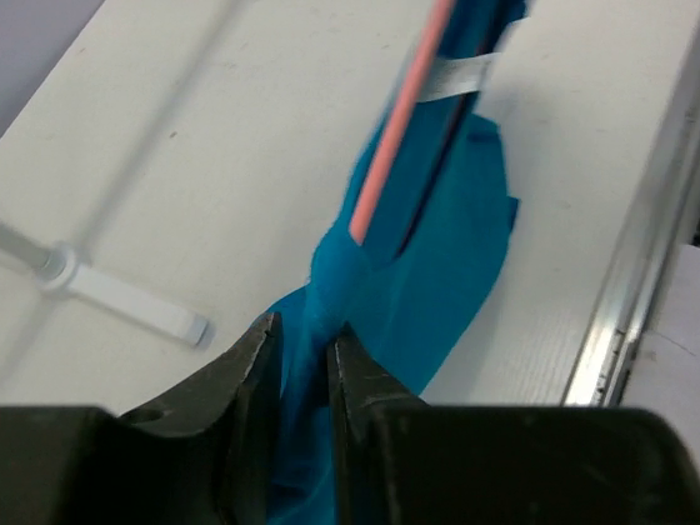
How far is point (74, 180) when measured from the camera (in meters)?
0.561

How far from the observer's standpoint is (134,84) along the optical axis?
601 millimetres

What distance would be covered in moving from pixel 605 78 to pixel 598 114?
4.6 centimetres

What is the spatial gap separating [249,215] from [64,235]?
0.713 feet

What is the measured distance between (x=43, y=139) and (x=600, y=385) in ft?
2.196

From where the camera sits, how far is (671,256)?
46.0 centimetres

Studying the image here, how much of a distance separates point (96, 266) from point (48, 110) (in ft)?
0.792

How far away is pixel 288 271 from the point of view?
494 mm

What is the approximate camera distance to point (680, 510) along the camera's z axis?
31 mm

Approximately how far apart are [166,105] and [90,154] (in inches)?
4.27

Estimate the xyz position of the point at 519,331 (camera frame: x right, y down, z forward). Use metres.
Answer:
(0.152, 0.063, 0.450)

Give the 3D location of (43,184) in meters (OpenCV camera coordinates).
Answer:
(-0.367, -0.094, 0.563)

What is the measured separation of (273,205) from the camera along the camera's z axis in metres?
0.521

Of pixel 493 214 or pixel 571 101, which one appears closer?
pixel 493 214

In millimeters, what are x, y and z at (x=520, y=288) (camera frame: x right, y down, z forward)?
(158, 24, 464)

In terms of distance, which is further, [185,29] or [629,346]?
[185,29]

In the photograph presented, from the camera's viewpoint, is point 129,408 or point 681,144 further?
point 681,144

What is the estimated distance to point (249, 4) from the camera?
0.626m

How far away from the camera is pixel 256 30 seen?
23.98 inches

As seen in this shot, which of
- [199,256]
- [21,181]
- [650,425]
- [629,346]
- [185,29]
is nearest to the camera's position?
[650,425]

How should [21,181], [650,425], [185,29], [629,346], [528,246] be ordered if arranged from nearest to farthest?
1. [650,425]
2. [629,346]
3. [528,246]
4. [21,181]
5. [185,29]

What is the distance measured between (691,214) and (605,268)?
9.7cm

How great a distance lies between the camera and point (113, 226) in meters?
0.533
